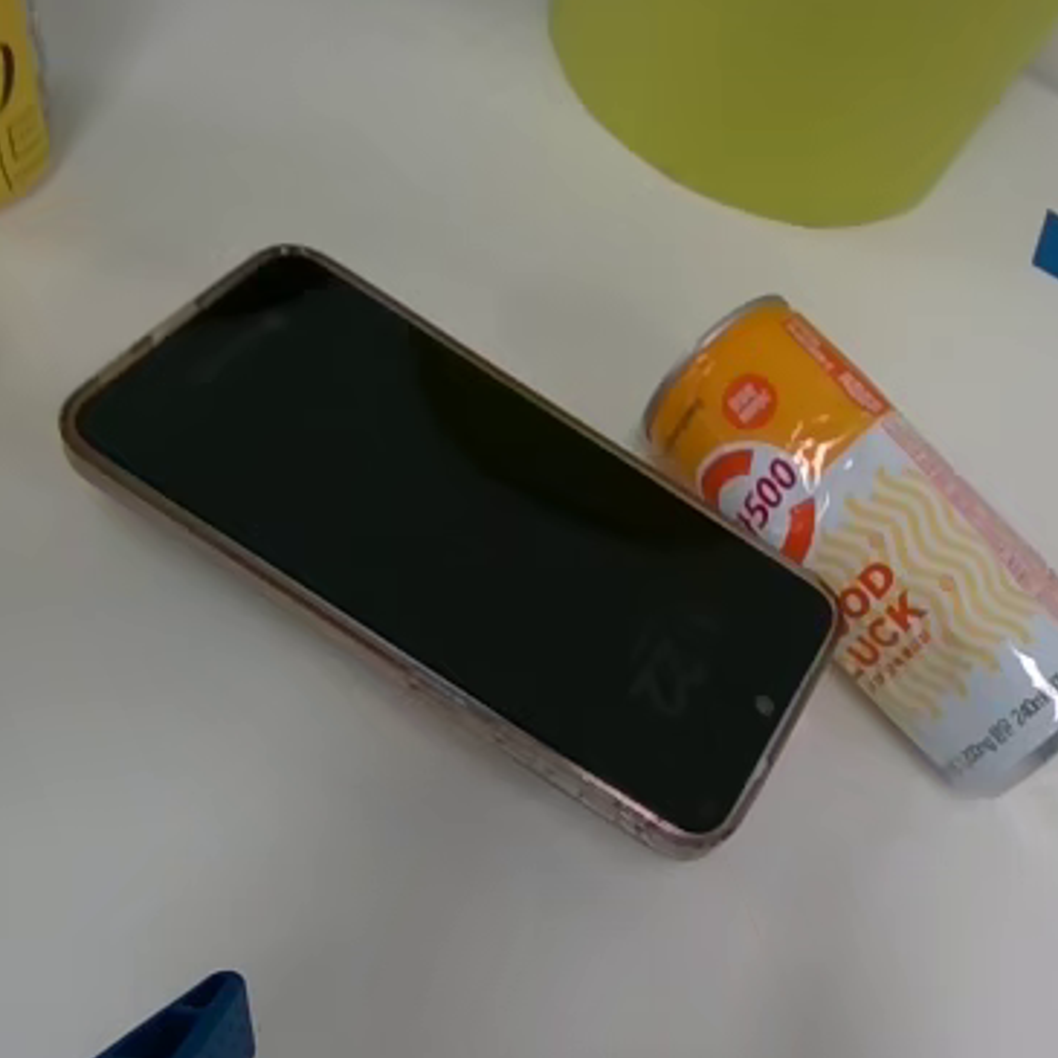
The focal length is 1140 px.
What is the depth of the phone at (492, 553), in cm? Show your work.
Actual size ~ 16.1 cm
Edges: (153, 330), (781, 743)
Size in pixels = sqrt((781 - 153)**2 + (743 - 330)**2) = 752 px
Depth = focal length * actual size / size in pixels = 1140 * 16.1 / 752 = 24.4 cm
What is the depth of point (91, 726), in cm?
23.9
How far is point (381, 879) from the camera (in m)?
0.24
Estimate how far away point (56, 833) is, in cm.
22.7
